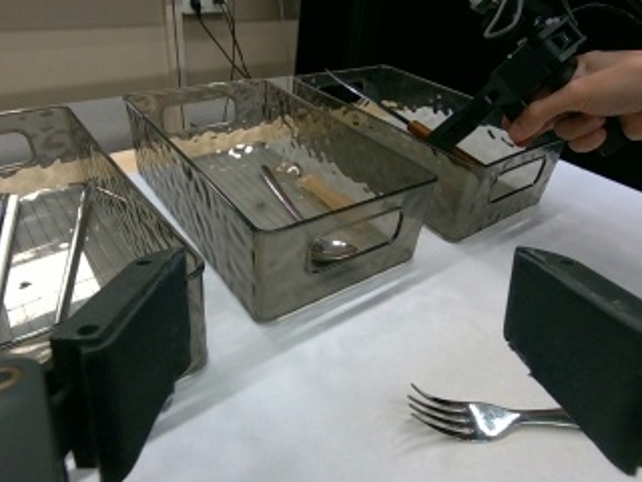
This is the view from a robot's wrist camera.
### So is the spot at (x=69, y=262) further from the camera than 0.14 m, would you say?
yes

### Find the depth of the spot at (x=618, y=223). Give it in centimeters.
44.5 cm

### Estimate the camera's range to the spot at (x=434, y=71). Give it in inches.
41.0 in

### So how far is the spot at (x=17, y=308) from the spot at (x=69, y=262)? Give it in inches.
1.9 in

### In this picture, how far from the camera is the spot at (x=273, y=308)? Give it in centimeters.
28.6 cm

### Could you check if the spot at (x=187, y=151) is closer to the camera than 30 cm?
no

